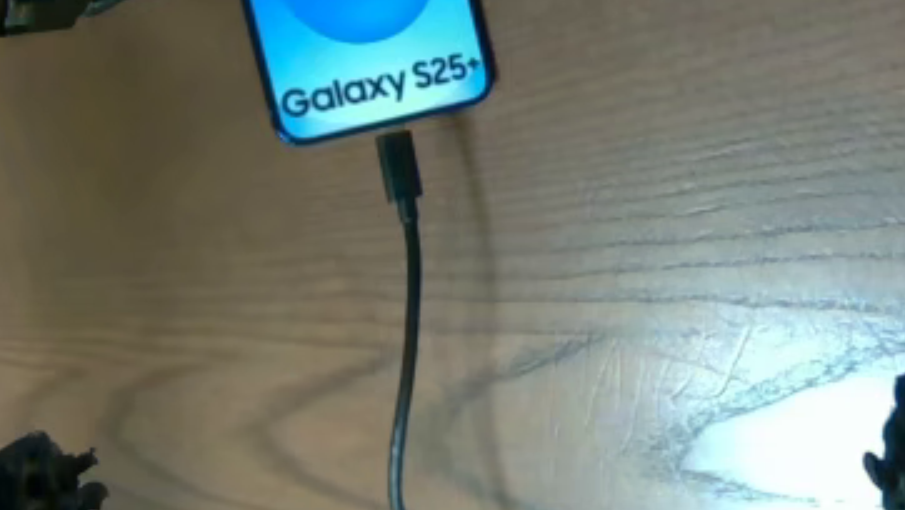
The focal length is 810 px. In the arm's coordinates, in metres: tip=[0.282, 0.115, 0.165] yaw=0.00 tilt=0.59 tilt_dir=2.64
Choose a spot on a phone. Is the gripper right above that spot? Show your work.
Phone: pixel (363, 11)
Where the gripper would land: (748, 225)
Offset right in the image ≈ -0.118 m
Offset up in the image ≈ 0.063 m
Image right, in the arm's axes = (cos(yaw), sin(yaw)) = (cos(0.00), sin(0.00)) = (1.000, 0.000)
Image up, in the arm's axes = (-sin(yaw), cos(yaw)) = (0.000, 1.000)
Move = offset right × image right + offset up × image up = -0.118 × (1.000, 0.000) + 0.063 × (0.000, 1.000) = (-0.118, 0.063) m
New position = tip + move = (0.282, 0.115) + (-0.118, 0.063) = (0.164, 0.178) m
Distance to move = √((-0.118)² + 0.063²) = 0.134 m
Lined up (within 0.02 m)? 0.134 ≥ 0.02, so no
